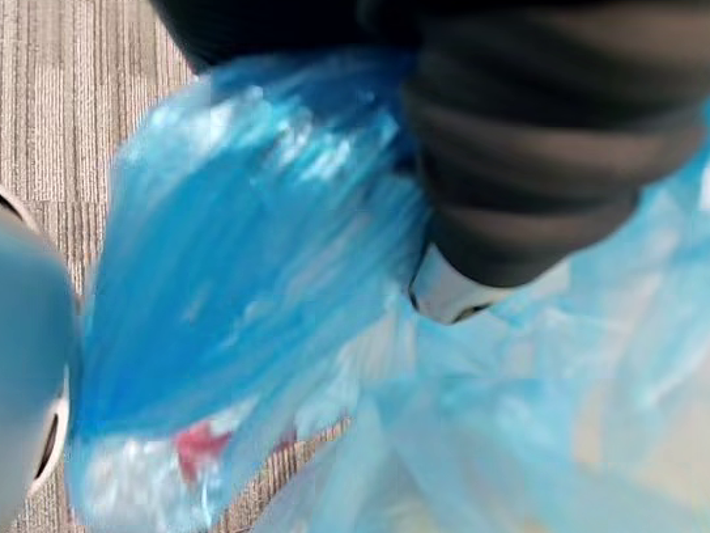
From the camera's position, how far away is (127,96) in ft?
1.885

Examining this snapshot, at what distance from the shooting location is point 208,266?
2.91 inches

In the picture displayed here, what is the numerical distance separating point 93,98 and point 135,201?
2.014 ft

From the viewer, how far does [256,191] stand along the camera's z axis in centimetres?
6.9

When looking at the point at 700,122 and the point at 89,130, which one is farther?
the point at 89,130

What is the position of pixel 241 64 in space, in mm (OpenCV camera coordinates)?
(-20, -35, 71)

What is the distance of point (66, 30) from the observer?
1.837 feet

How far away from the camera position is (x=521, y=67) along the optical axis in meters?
0.047

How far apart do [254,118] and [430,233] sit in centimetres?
3.7

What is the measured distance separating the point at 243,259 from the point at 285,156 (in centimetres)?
2.0

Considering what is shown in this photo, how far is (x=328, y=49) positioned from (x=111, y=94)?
62.9cm

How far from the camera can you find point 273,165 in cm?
6.8

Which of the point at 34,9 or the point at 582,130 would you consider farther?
the point at 34,9

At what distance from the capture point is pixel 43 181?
0.528 m

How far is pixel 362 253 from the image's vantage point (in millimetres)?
77

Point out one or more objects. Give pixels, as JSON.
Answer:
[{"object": "red scrap", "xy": [202, 448]}]

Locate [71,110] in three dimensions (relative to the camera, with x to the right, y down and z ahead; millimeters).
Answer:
(-375, -205, 549)

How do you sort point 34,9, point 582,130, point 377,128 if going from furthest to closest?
point 34,9 > point 377,128 > point 582,130
